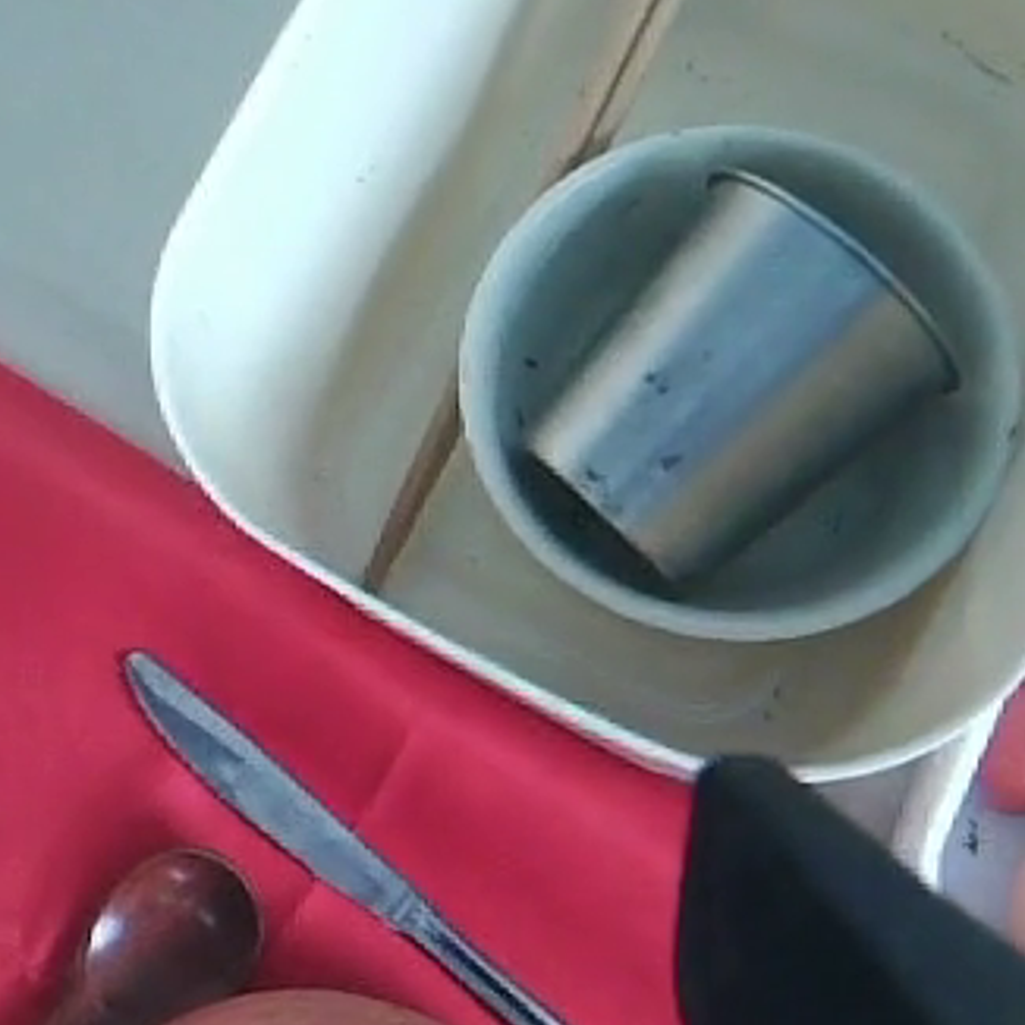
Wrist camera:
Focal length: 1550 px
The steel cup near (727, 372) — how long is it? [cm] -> ~8.2 cm
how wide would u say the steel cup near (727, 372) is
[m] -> ~0.058 m
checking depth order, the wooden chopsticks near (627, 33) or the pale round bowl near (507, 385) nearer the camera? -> the pale round bowl
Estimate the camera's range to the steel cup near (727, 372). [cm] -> ~34.8 cm
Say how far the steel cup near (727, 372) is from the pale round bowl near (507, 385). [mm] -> ~61 mm
